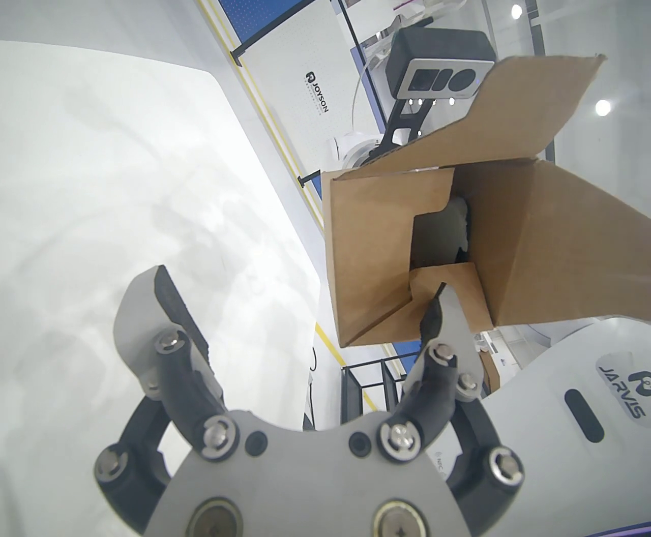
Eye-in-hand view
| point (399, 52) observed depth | 15.3 cm. |
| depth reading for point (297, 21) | 214.1 cm. |
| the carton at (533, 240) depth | 9.5 cm. |
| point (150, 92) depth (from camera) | 32.0 cm. |
